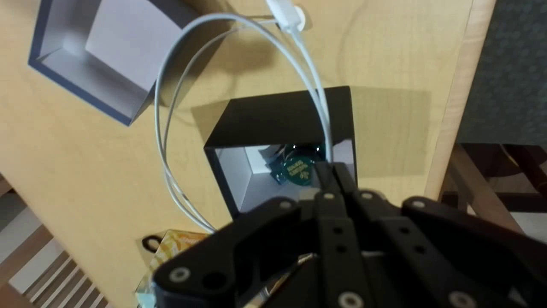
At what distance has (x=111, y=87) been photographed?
39.8cm

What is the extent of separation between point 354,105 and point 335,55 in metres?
0.07

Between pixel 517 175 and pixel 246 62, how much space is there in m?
1.38

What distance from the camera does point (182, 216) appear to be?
1.870 ft

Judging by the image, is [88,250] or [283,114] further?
[88,250]

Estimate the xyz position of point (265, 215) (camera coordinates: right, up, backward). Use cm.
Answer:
(-0.4, -2.2, -11.4)

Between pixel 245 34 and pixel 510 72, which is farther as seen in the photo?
pixel 510 72

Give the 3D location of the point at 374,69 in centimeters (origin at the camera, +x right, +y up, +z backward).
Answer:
(11.2, 9.6, -35.4)

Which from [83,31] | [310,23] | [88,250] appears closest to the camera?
[310,23]

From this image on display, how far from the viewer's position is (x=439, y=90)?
0.36 m

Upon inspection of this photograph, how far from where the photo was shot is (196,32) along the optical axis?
1.171 ft

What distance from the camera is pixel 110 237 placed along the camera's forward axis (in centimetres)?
64.7

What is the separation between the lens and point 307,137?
0.30 m

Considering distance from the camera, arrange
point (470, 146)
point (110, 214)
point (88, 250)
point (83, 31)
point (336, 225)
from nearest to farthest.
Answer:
point (336, 225)
point (83, 31)
point (110, 214)
point (88, 250)
point (470, 146)

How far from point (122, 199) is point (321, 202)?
53.4 centimetres

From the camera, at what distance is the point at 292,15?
0.495 feet

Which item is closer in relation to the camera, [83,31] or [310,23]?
[310,23]

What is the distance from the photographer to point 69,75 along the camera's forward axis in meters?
0.37

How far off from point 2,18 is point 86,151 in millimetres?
204

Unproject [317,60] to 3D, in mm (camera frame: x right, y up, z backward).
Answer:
(48, 107, -357)

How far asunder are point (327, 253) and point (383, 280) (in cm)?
1.7

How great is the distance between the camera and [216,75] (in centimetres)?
38.7

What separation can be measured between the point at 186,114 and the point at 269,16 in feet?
0.58
